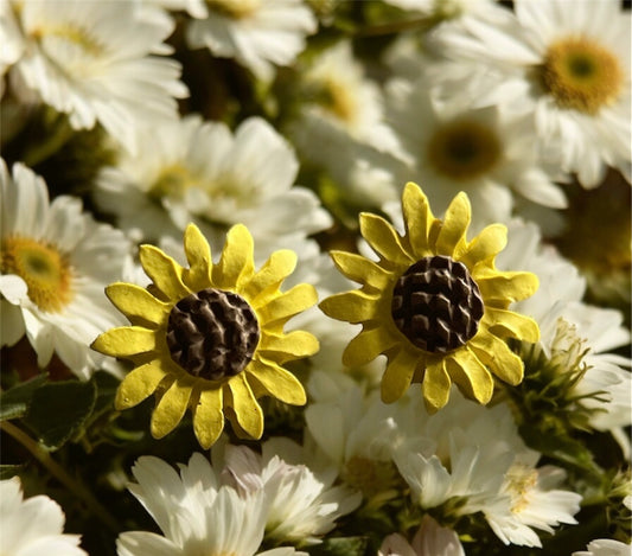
the sunflower earring seen at [434, 304], width
(Unit: cm)
=> 2.6
I'd like to know the width of the brown textured flower center seen at [212, 333]. (Unit: cm)
=> 1.1
How much length does the out-of-focus daisy seen at [212, 185] have? (Unit: cm)
=> 3.4
Please report the distance between the lens and the yellow sunflower petal seen at [417, 218]. (Unit: cm)
=> 19.4
